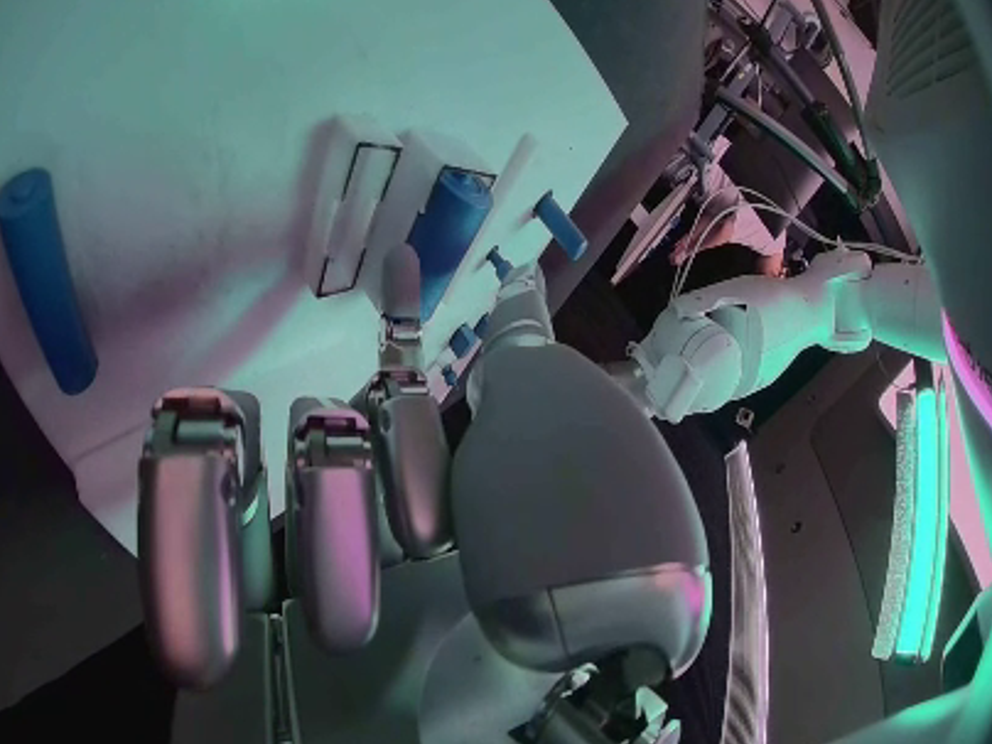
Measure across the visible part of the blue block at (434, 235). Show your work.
Actual size ≈ 2.4 cm
Edges: (413, 225), (468, 252)
Size in the image = √((468 − 413)² + (252 − 225)²) = 61 px
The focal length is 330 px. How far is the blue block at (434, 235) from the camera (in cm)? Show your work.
Distance = focal length × actual size / size in the image = 330 × 2.4 / 61 = 13.0 cm
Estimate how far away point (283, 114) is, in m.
0.075
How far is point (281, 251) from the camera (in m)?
0.108
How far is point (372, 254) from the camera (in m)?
0.128
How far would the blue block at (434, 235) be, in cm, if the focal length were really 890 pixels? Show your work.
Distance = focal length × actual size / size in the image = 890 × 2.4 / 61 = 35.0 cm
